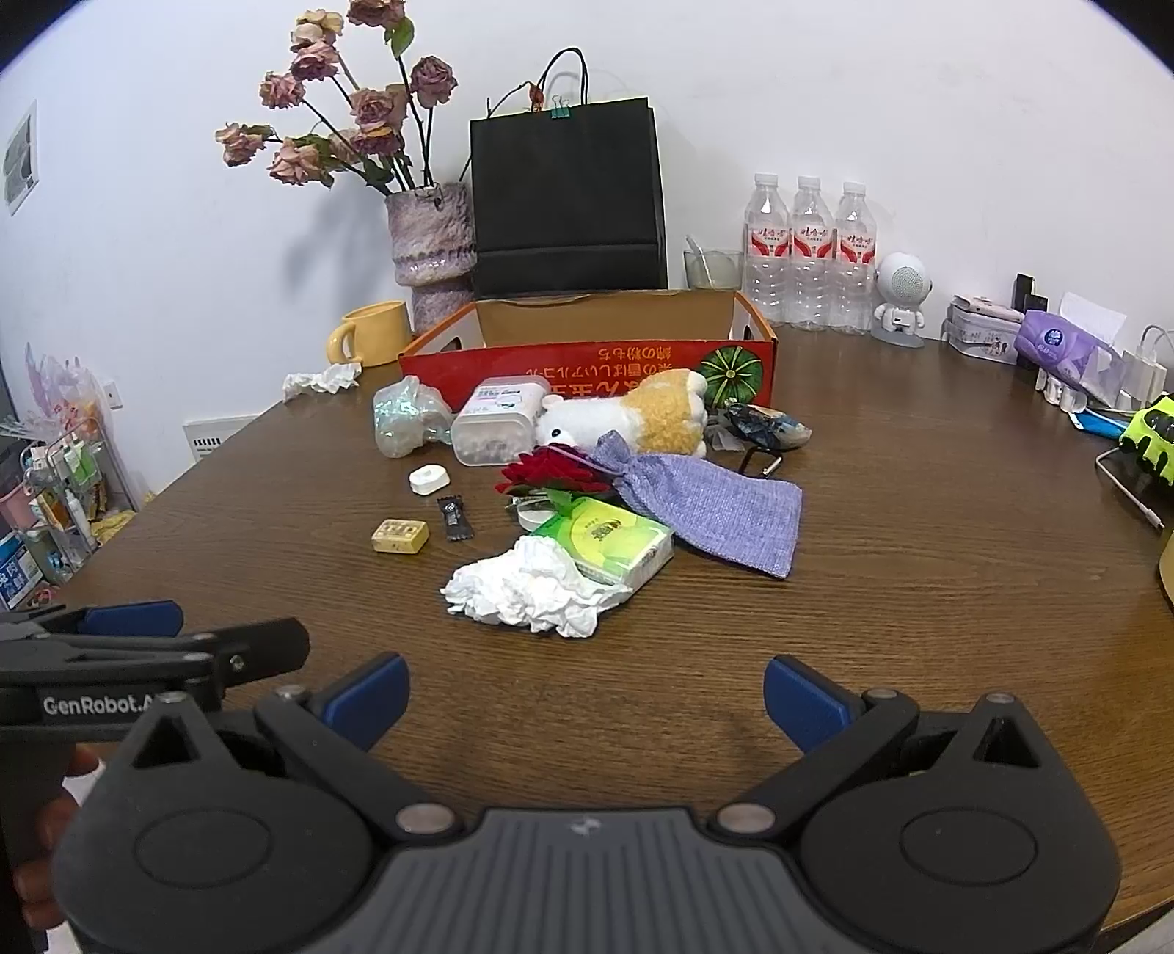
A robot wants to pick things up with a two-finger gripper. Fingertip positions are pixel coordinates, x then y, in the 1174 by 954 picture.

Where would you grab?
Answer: [[435, 520], [471, 506]]

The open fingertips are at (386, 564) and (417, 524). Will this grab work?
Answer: Yes

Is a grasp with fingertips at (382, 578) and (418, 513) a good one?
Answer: Yes

